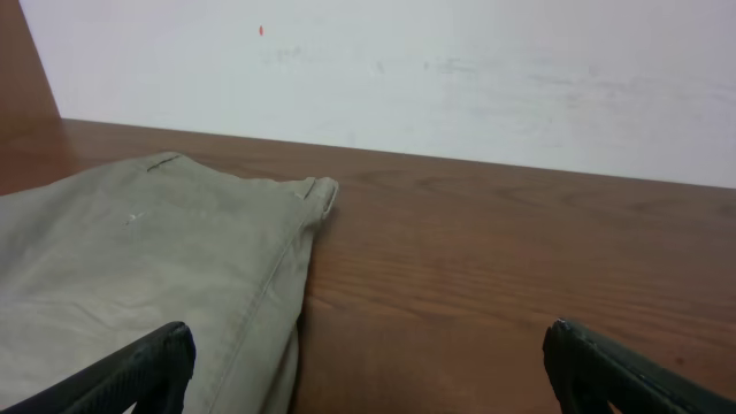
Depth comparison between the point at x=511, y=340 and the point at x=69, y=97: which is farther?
The point at x=69, y=97
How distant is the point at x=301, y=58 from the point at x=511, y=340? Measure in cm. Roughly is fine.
46 centimetres
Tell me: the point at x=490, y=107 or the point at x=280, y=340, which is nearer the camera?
The point at x=280, y=340
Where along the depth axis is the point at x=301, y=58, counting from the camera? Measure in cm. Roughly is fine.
54 centimetres
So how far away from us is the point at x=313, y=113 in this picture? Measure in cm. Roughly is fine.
59 centimetres
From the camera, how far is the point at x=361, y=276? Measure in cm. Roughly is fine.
36 centimetres
